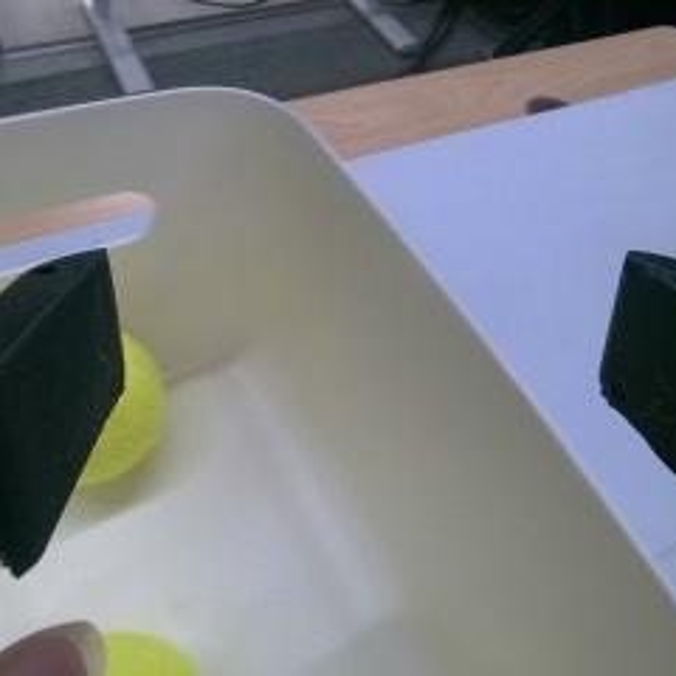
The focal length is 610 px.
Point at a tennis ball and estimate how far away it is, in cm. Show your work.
Position in the image: (136, 423)
Edge pixels: (113, 478), (150, 356)
Apparent size = sqrt((150 - 113)**2 + (478 - 356)**2) = 127 px
Physical size ~ 5.1 cm
Depth = focal length * physical size / apparent size = 610 * 5.1 / 127 = 24.5 cm
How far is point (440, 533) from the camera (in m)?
0.219
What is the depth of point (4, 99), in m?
1.459
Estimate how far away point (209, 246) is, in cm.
26.1
